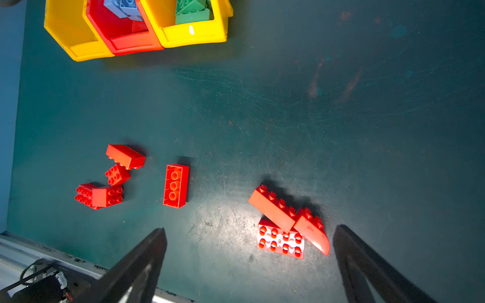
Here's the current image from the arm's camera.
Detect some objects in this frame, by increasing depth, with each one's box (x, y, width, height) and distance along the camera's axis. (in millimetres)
- red toy brick: [293, 208, 37, 48], 209 mm
- red toy brick: [249, 185, 47, 47], 224 mm
- red toy brick: [257, 219, 48, 40], 237 mm
- green toy brick: [176, 8, 37, 16], 270 mm
- yellow plastic bin: [140, 0, 93, 48], 276 mm
- red toy brick: [163, 164, 26, 45], 283 mm
- red plastic bin: [86, 0, 78, 55], 303 mm
- red toy brick: [106, 144, 40, 26], 307 mm
- red toy brick: [92, 186, 31, 22], 317 mm
- red toy brick: [105, 163, 26, 23], 325 mm
- yellow plastic bin: [44, 0, 70, 62], 342 mm
- red toy brick: [75, 184, 23, 26], 352 mm

